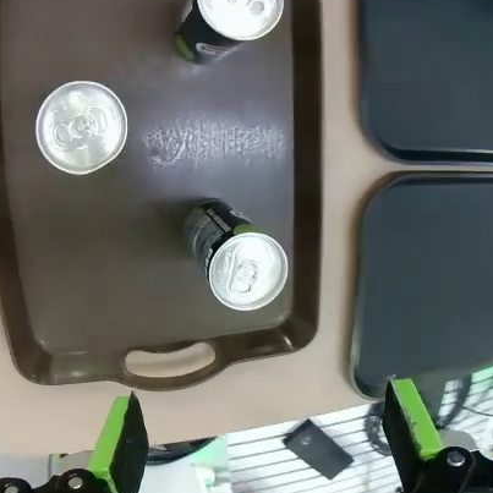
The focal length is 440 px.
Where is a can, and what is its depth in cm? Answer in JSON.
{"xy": [246, 263], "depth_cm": 27.5}
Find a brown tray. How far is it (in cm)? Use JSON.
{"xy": [99, 281], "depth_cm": 37.5}
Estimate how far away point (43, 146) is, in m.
0.222
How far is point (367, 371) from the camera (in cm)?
49.3
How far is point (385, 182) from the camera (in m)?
0.428
